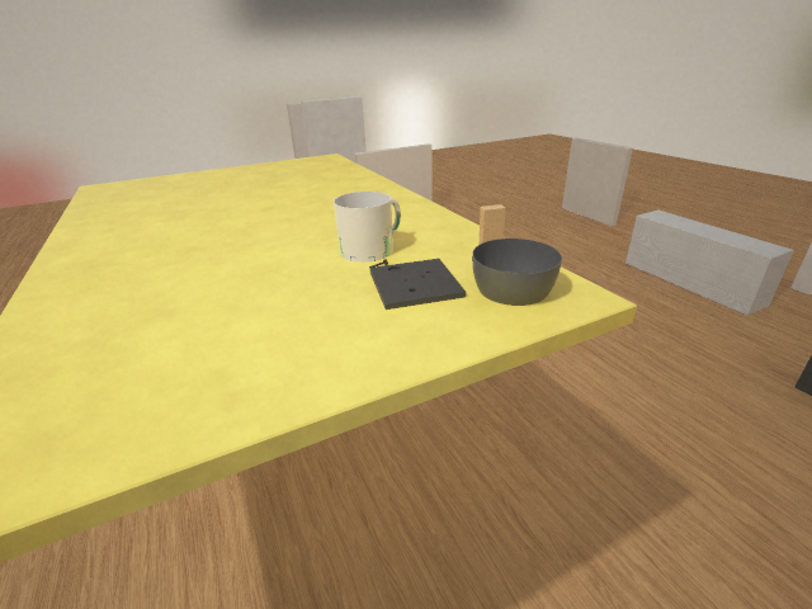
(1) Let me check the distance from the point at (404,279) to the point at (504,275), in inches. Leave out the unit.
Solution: 6
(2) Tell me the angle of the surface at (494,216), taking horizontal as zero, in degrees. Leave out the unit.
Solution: 89
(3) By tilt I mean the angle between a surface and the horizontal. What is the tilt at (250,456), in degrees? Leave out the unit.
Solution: 90
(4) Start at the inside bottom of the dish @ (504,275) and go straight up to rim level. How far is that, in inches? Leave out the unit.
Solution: 2
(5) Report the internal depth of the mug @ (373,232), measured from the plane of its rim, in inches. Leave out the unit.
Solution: 3
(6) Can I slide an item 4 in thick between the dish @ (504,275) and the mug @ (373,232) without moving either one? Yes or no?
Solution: Yes.
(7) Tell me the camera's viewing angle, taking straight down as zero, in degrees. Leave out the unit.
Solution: 60
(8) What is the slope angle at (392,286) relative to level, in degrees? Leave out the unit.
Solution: 0
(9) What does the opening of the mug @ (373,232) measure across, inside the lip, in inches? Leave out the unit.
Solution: 4
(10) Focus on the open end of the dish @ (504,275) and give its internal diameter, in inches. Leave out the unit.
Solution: 5
